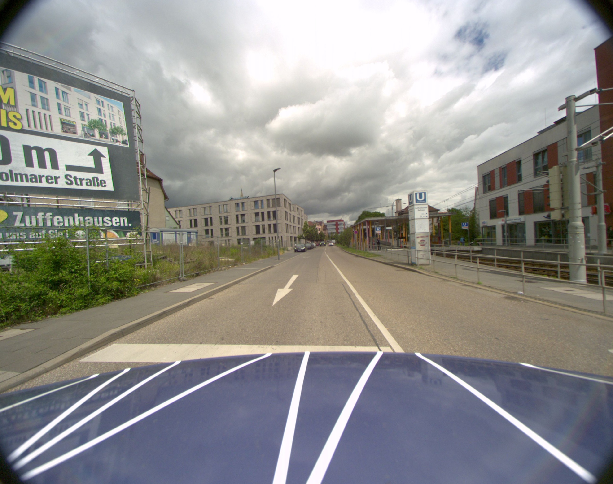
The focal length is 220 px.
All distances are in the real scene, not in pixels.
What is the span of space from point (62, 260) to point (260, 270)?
26.7 ft

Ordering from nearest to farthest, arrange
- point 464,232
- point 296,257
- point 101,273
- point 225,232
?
point 101,273, point 296,257, point 464,232, point 225,232

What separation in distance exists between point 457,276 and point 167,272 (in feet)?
40.1

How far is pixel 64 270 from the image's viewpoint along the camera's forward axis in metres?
5.27

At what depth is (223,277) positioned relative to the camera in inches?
408

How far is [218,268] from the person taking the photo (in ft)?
40.4

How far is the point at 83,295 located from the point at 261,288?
470 cm

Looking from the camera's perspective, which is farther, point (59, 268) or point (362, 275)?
point (362, 275)

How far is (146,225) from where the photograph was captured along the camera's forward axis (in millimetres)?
9361

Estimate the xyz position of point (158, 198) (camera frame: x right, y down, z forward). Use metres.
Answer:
(-19.79, -6.13, 28.59)

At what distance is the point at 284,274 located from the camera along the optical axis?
1120 centimetres

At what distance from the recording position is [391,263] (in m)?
14.6

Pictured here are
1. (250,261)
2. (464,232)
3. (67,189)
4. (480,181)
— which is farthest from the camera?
(464,232)

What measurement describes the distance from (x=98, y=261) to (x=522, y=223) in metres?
38.1

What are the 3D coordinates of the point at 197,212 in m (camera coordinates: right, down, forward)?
(-33.04, -9.61, 64.25)

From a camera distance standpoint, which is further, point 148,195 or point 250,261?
point 250,261

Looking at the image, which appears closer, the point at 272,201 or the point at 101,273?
the point at 101,273

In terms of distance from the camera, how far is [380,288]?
763 cm

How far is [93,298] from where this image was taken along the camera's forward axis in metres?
5.43

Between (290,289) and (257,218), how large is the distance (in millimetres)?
52979

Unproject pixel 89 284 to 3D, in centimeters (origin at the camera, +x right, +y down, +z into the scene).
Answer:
(-547, 100, 540)

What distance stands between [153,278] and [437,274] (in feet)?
38.3

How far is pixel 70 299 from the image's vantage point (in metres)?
4.95
